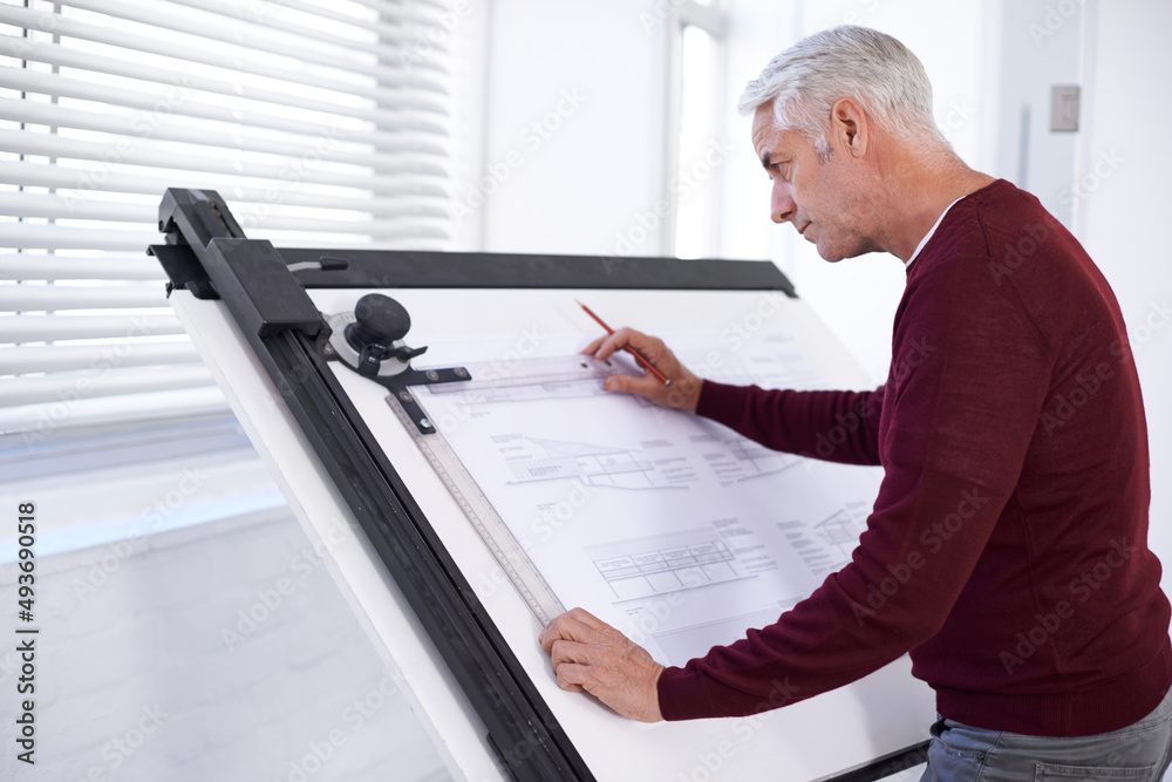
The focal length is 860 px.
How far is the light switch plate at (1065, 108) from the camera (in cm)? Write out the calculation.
Edge pixels: (1065, 84), (1064, 131)
Actual size ≈ 11.7 cm
Size in pixels = √((1065 − 1064)² + (131 − 84)²) = 47 px
Distance from the camera = focal length × actual size ÷ size in pixels = 860 × 11.7 ÷ 47 = 214.1 cm
